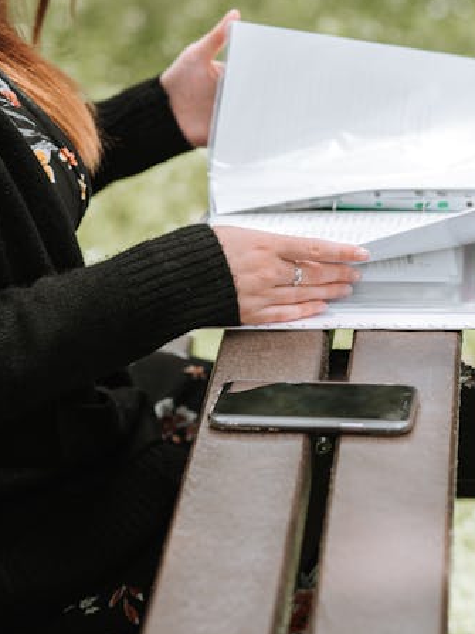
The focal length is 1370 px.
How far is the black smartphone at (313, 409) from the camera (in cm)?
128.6
